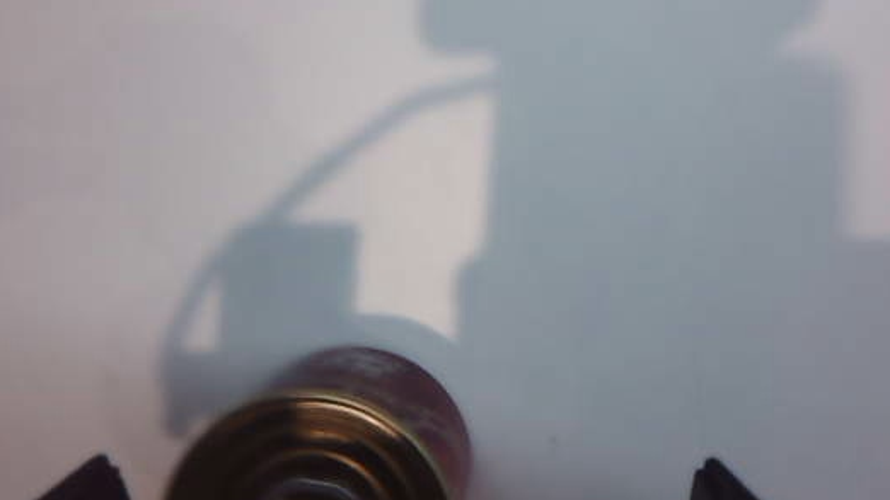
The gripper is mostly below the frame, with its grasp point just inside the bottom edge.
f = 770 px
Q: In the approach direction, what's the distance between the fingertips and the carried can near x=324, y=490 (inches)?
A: About 1.1 inches
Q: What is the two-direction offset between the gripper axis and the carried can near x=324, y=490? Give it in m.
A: 0.020 metres to the left, then 0.036 metres down
